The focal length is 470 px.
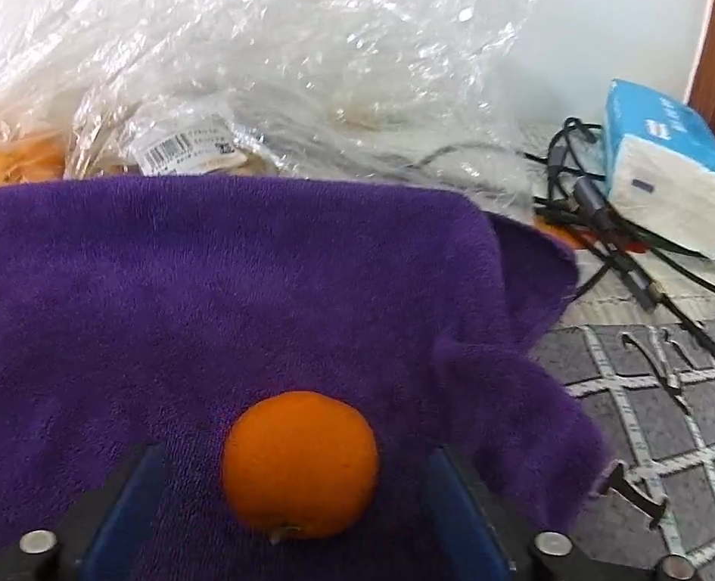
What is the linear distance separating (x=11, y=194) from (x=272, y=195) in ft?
0.451

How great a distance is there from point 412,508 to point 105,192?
0.182 metres

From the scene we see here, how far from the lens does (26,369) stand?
151mm

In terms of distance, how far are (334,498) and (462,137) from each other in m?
0.223

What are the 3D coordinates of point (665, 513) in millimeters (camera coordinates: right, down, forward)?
(112, 74, 124)

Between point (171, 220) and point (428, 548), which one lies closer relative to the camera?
point (428, 548)

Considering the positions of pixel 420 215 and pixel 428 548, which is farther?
pixel 420 215

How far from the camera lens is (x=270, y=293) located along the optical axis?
185 millimetres

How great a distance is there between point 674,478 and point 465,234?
0.126m

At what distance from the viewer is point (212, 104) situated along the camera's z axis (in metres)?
0.214

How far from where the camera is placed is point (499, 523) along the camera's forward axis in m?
0.079

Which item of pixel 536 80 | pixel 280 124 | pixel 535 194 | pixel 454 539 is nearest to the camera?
pixel 454 539

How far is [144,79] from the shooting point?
22.7 centimetres

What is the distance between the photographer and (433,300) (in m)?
0.174

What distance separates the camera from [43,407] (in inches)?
5.55

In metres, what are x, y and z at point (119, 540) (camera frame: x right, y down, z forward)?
(-0.044, 0.048, 0.071)

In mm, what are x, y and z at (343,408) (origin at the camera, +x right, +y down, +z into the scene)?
(-3, 29, 115)

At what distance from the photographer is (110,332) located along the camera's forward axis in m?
0.168

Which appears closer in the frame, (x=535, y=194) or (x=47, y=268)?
(x=47, y=268)

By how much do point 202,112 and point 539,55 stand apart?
0.877ft

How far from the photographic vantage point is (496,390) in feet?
0.416

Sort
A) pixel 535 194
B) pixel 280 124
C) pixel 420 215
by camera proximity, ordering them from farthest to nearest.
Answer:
1. pixel 535 194
2. pixel 280 124
3. pixel 420 215
